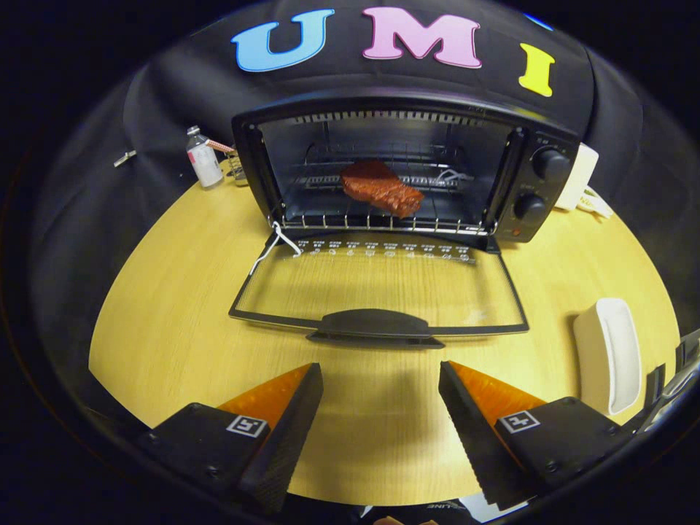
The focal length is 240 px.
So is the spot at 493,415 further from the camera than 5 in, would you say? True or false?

false

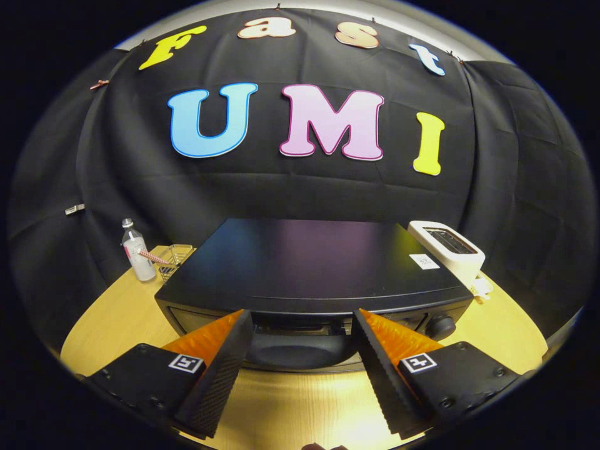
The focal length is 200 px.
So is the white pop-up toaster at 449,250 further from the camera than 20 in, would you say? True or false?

false

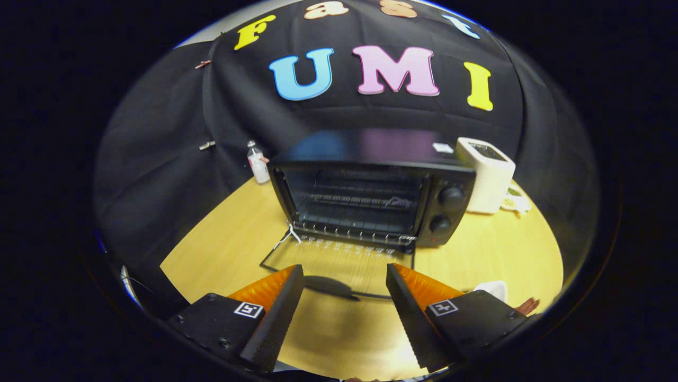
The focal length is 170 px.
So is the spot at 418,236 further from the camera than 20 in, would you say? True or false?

false

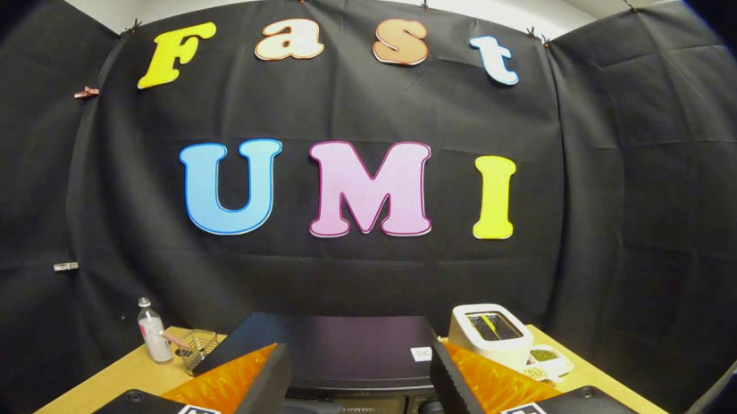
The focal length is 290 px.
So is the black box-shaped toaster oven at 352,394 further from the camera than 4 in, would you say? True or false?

true

